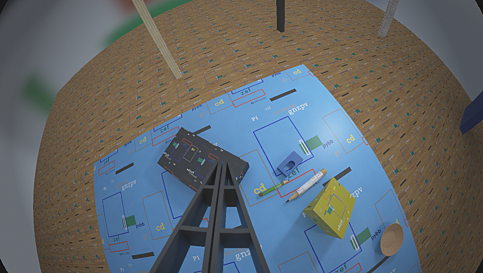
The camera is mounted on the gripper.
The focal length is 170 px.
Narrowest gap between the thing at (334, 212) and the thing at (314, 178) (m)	0.021
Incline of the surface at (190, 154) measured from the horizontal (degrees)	0
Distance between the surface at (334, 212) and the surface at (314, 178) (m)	0.107
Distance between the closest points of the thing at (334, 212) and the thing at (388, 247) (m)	0.130
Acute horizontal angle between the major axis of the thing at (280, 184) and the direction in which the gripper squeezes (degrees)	25
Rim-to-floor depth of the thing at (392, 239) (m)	0.020
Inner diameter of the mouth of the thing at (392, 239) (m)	0.093
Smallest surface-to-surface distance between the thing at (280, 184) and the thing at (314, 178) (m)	0.032
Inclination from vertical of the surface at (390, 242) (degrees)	89
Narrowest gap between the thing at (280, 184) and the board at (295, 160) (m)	0.007
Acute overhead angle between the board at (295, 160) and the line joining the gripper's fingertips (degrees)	41
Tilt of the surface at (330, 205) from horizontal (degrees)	38
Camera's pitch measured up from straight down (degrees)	27
